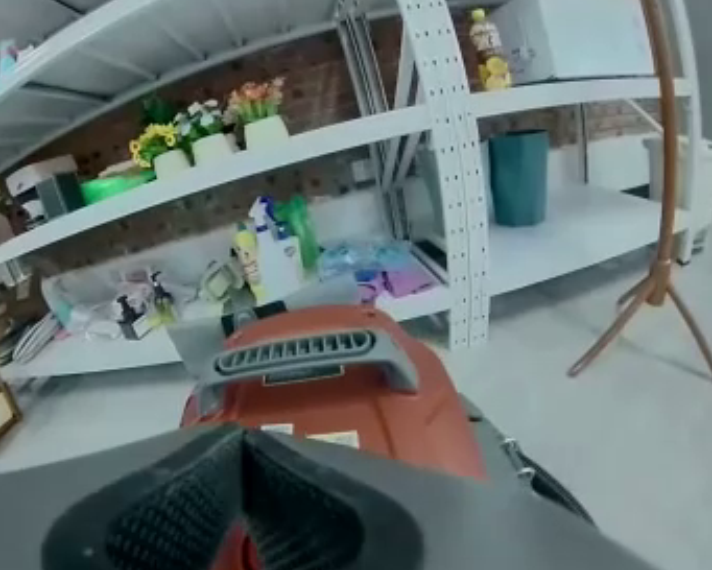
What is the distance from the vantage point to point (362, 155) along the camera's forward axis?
1.261 m

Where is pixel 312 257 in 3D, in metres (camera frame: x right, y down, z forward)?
(-0.148, -0.094, 1.091)

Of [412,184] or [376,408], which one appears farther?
[412,184]

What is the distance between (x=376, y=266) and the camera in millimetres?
855

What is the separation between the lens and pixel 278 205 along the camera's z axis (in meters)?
1.070

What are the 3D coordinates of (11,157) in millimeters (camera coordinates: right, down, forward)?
(-1539, -619, 832)

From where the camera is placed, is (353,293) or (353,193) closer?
(353,293)

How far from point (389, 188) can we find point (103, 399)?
1307 millimetres

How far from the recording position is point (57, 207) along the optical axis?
0.560 metres

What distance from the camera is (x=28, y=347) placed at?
28.68 inches

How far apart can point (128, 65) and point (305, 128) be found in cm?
70.0

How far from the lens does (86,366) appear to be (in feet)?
2.407

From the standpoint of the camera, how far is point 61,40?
385mm

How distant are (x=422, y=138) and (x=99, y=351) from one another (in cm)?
123.2

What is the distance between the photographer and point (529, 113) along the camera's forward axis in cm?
135.7

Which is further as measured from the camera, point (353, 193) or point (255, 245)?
point (353, 193)

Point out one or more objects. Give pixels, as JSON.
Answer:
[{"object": "red casing", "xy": [322, 370]}]

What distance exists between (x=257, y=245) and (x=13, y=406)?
3.654 ft
